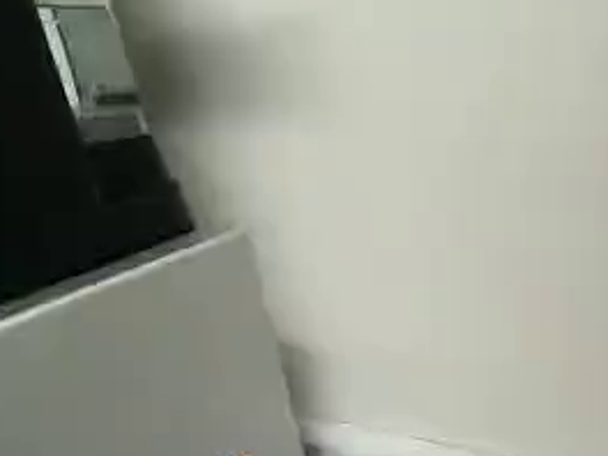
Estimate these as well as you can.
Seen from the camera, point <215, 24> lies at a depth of 508 mm.
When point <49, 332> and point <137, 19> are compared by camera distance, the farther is point <137, 19>.
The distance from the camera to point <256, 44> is 489 mm.
